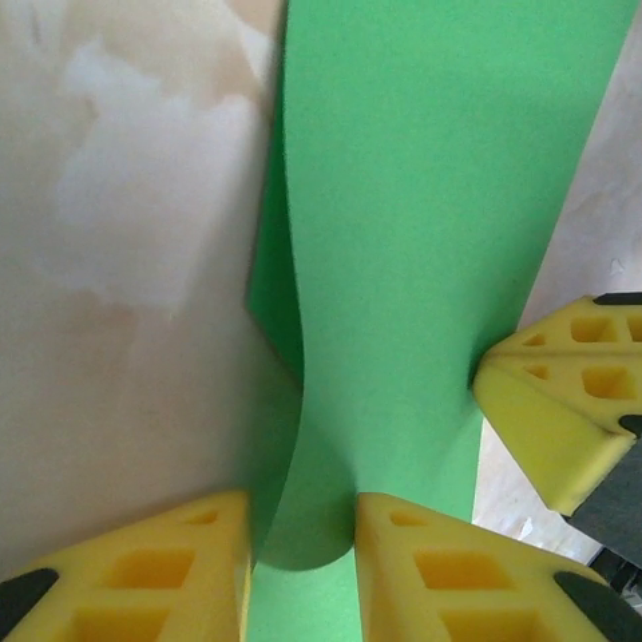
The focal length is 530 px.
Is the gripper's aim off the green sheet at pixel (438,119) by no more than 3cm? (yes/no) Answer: No.
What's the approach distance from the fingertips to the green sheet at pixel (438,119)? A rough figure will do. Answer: ~4cm.
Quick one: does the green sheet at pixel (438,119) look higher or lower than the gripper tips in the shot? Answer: Higher.
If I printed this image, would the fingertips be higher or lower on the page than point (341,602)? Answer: Higher.
